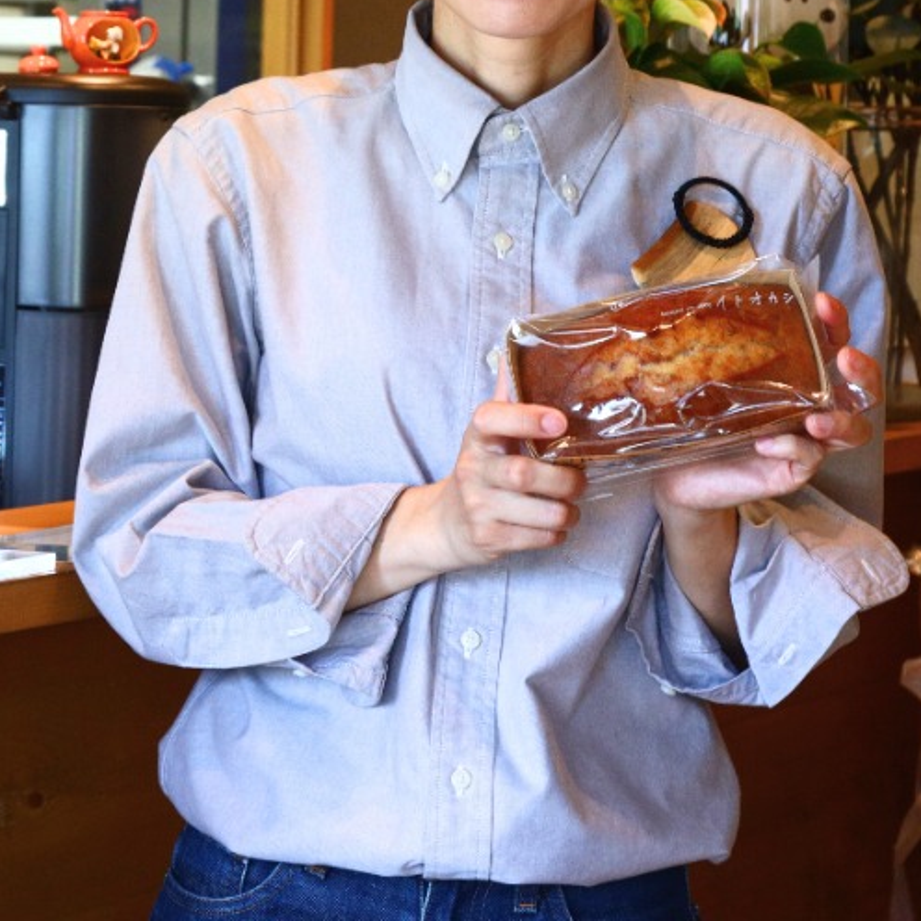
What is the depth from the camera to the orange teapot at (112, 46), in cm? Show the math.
Edges: (60, 31), (158, 36)
True size across the line of sight ≈ 7.7 cm
Size in pixels = √((158 - 60)² + (36 - 31)²) = 98 px
Focal length ≈ 2360 px
Depth = focal length × true size / size in pixels = 2360 × 7.7 / 98 = 185.4 cm
